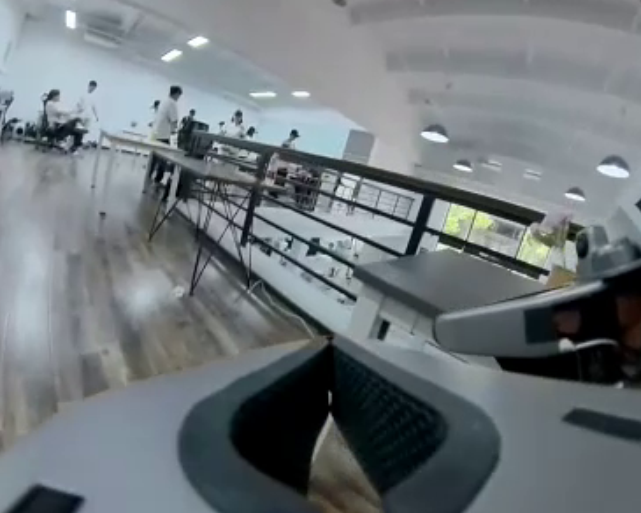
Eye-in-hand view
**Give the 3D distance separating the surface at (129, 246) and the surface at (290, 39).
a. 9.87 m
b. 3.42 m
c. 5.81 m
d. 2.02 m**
b. 3.42 m

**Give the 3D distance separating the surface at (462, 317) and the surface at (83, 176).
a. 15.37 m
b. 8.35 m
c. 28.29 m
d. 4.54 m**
d. 4.54 m

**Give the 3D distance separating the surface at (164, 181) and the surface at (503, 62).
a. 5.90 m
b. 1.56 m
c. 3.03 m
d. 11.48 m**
a. 5.90 m

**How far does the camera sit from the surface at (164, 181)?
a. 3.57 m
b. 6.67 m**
a. 3.57 m

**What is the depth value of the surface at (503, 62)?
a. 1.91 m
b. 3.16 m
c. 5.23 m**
b. 3.16 m

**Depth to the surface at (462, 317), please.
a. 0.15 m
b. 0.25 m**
a. 0.15 m

